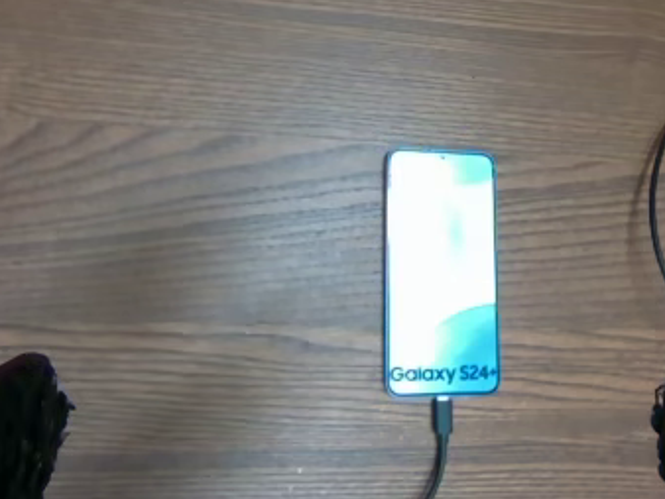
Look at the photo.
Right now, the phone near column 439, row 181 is 13 inches from the gripper tips.
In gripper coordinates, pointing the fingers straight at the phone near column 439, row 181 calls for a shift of 2 inches to the right and 5 inches down.
